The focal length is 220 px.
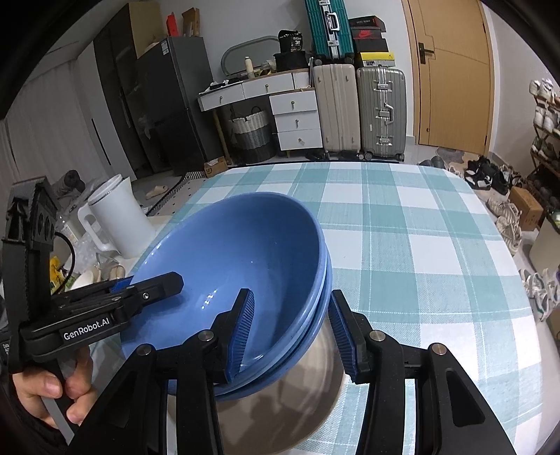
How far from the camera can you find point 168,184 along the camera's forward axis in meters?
2.07

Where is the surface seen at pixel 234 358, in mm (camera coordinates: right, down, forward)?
(-22, 45, 73)

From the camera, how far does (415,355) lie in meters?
0.07

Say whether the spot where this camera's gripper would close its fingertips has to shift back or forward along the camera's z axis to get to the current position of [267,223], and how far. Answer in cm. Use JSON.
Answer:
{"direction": "forward", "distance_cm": 6.0}

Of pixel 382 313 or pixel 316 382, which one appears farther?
pixel 382 313

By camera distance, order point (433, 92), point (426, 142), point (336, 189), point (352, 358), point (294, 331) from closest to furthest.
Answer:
1. point (352, 358)
2. point (294, 331)
3. point (336, 189)
4. point (433, 92)
5. point (426, 142)

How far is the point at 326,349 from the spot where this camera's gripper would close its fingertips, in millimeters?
105

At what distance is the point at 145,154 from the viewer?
222.8 cm

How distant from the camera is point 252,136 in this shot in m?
1.82

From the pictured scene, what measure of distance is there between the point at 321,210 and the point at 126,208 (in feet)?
1.82

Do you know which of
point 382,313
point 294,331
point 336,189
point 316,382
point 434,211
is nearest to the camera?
point 294,331

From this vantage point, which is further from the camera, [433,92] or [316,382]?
[433,92]

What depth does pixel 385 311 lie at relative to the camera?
24.5 cm

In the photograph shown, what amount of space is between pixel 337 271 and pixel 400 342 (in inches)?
5.38

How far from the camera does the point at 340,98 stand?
139.7cm

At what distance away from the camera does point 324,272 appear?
110mm

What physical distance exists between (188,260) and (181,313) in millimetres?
53

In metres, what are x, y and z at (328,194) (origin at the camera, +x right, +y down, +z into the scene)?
(0.084, -0.106, 0.460)

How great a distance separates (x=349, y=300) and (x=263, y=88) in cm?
184.1

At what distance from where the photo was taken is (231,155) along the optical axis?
2.10 m

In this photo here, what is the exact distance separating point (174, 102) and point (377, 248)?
2304mm

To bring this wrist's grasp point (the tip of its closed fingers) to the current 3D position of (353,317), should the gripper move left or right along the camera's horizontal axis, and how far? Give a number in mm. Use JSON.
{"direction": "right", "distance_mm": 27}

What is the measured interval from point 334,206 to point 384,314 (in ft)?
0.80

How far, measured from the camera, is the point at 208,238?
0.20 meters

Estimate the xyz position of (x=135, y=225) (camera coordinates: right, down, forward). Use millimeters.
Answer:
(-477, -50, 537)

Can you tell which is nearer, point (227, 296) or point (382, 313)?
point (227, 296)

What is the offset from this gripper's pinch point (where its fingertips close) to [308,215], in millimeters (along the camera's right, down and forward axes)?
(11, -55, 18)
